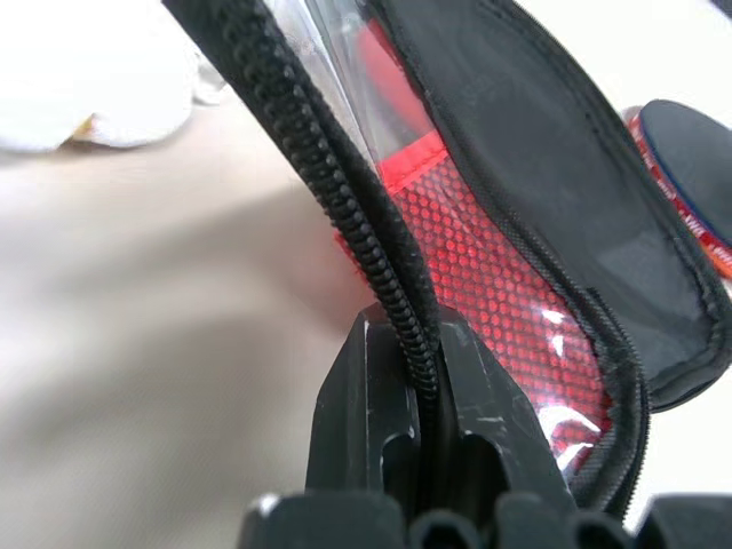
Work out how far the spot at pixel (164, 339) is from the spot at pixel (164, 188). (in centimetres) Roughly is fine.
About 6 centimetres.
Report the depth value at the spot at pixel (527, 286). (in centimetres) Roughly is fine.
About 12 centimetres.
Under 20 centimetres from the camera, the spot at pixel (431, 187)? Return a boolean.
True
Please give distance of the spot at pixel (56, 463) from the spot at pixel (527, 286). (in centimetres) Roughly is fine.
About 12 centimetres.
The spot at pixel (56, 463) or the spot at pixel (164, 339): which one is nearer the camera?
The spot at pixel (56, 463).
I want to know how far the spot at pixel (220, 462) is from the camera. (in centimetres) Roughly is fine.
About 11 centimetres.
